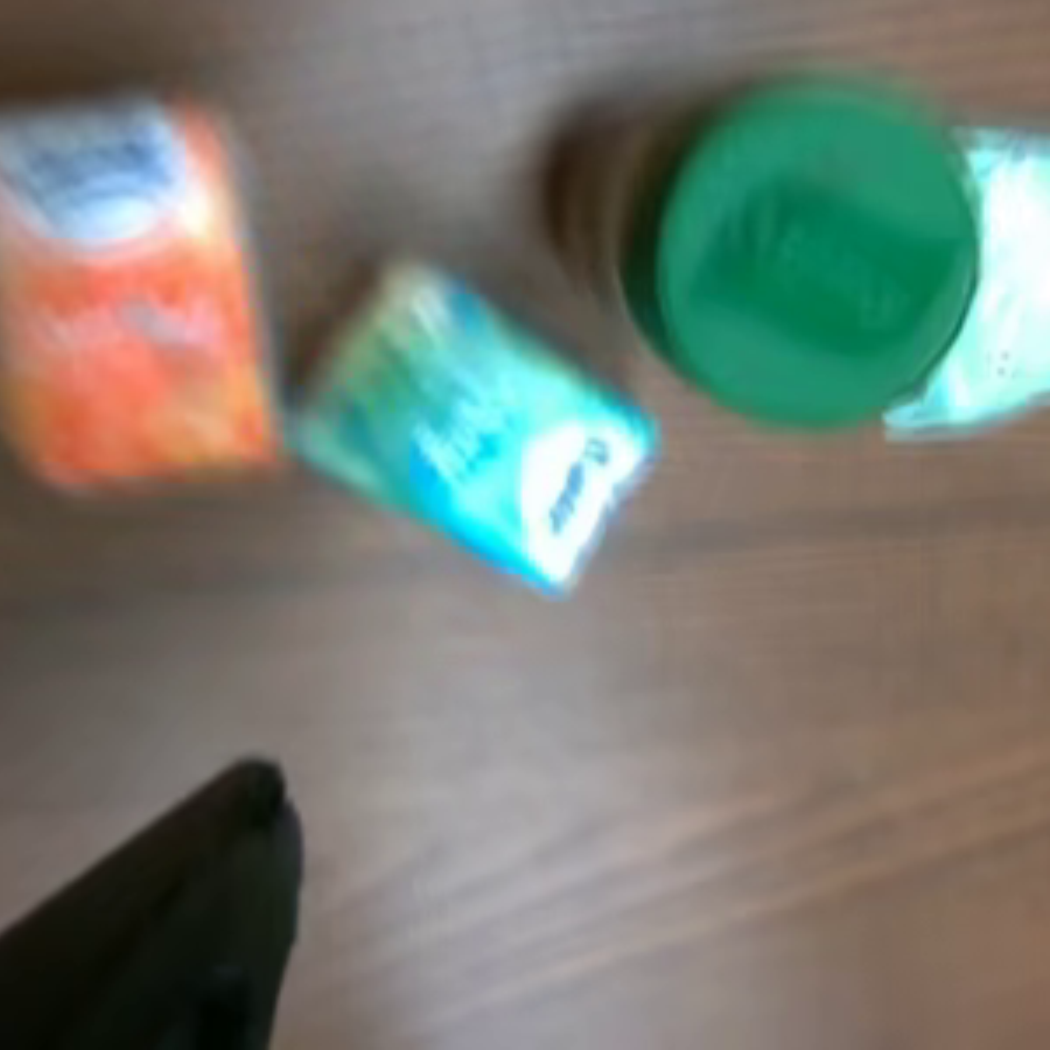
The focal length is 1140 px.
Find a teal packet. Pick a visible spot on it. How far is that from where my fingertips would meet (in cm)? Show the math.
Where the fingertips would meet: at (627, 826), depth ~ 9.5 cm
Teal packet: at (477, 421), depth ~ 25.6 cm
Forward = object depth - fingertip depth = 25.6 - 9.5 = 16.1 cm
Right of the fingertips ~ -3.5 cm
Down from the fingertips ~ -3.4 cm
Total distance = sqrt(forward**2 + right**2 + down**2) = sqrt(16.1**2 + (-3.5)**2 + (-3.4)**2) = 16.8 cm
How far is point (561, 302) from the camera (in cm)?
28.4
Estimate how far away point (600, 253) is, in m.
0.283
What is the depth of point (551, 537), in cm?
27.0
